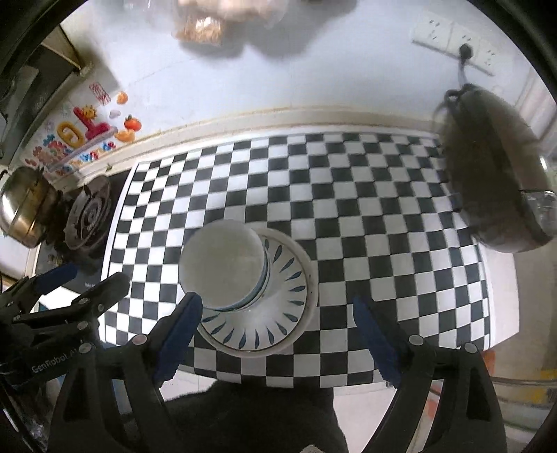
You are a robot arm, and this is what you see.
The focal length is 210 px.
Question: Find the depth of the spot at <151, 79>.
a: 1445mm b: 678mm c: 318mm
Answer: c: 318mm

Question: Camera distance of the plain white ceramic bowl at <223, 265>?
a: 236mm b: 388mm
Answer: a: 236mm

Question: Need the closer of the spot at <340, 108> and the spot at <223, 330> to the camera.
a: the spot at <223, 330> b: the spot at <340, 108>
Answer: a: the spot at <223, 330>

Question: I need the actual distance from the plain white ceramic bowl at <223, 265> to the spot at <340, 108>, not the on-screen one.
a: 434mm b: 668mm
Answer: a: 434mm

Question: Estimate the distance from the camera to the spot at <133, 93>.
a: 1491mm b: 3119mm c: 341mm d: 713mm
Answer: c: 341mm

